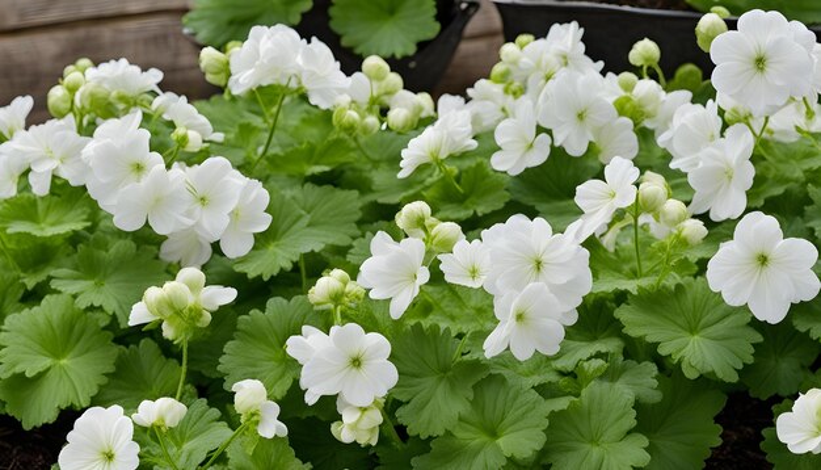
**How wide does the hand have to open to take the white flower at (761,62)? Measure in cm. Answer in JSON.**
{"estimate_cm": 5.0}

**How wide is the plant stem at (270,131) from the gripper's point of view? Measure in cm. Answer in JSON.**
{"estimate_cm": 0.3}

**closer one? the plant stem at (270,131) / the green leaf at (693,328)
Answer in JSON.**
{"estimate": "green leaf"}

